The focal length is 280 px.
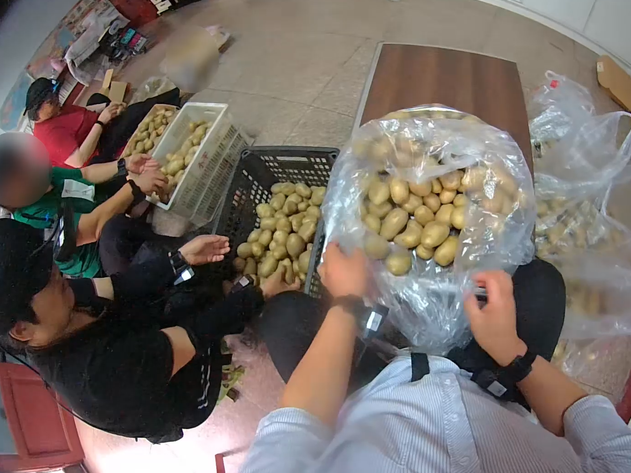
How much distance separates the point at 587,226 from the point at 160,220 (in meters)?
1.760

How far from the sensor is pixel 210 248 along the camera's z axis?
749 mm

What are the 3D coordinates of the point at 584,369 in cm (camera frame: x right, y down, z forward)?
(97.3, 49.4, 58.2)

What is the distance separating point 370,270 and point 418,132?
314 mm

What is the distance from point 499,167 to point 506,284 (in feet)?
1.177

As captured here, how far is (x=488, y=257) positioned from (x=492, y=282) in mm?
130

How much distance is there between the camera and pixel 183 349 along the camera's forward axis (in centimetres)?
50.4

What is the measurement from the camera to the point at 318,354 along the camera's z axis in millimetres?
422

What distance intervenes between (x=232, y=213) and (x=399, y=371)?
0.686m

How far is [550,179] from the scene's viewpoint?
69.3 centimetres

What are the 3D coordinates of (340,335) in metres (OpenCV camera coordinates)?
(0.039, 0.164, 0.445)

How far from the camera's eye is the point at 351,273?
0.511 metres

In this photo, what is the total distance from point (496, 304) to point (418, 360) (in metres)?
0.212

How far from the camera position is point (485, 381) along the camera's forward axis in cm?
35.5

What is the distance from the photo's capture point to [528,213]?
1.548 ft

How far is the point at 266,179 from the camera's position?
103.7cm

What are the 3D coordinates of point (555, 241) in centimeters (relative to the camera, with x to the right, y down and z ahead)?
(76.1, 0.5, 65.8)

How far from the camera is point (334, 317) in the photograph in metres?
0.463
